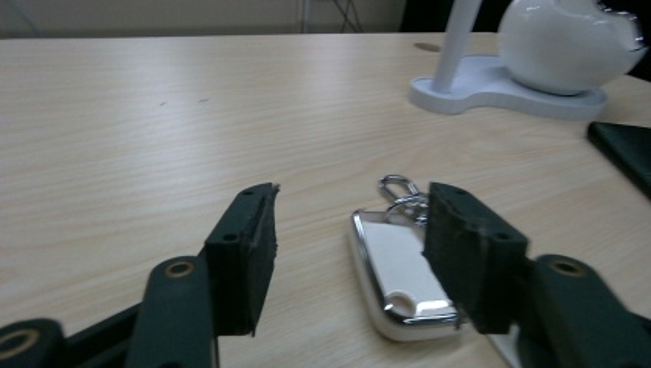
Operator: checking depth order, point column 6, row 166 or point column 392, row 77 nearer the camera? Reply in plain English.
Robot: Point column 6, row 166 is closer.
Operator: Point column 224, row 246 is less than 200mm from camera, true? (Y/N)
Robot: Y
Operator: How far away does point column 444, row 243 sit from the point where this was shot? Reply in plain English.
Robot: The depth is 89mm.
